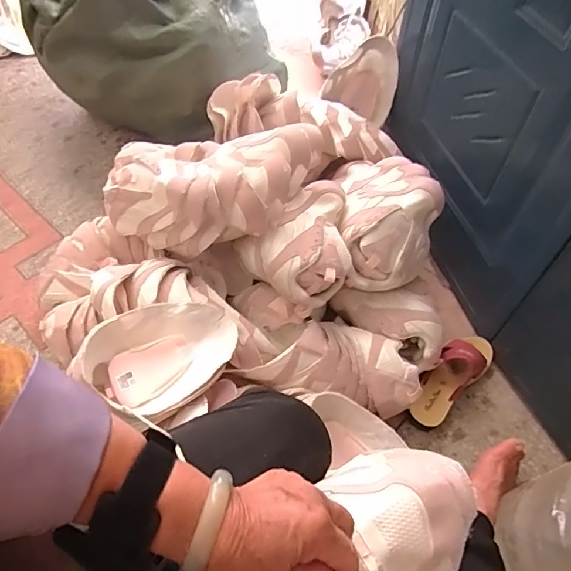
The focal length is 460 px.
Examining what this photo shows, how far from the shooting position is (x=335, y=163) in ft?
3.180

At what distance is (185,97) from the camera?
1035mm

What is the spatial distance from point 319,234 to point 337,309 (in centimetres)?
19.1

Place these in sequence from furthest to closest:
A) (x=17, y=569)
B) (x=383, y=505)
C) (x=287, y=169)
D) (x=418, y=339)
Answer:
(x=418, y=339)
(x=287, y=169)
(x=383, y=505)
(x=17, y=569)

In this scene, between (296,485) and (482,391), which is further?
(482,391)

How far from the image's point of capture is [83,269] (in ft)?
2.842

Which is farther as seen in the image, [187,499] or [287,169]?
[287,169]

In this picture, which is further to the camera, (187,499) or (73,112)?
(73,112)

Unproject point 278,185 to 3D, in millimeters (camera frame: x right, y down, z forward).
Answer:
(-11, -162, 738)

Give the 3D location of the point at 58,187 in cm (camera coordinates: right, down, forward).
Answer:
(-58.8, -25.4, 118.2)

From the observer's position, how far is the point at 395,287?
0.811m

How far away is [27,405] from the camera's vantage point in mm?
244

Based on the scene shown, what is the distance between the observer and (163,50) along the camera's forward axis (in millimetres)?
977

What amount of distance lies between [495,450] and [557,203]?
39.5cm

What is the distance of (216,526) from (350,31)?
4.662 feet

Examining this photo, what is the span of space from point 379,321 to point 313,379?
0.556 feet

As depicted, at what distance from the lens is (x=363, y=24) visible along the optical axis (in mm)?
1346

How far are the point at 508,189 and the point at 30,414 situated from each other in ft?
2.531

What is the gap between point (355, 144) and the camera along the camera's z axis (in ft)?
2.963

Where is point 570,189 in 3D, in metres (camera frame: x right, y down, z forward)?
(0.396, -0.134, 0.635)

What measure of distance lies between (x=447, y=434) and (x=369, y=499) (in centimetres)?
50.7

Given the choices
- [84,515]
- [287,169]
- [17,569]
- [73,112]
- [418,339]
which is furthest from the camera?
[73,112]

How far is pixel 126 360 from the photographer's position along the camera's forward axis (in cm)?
68.5
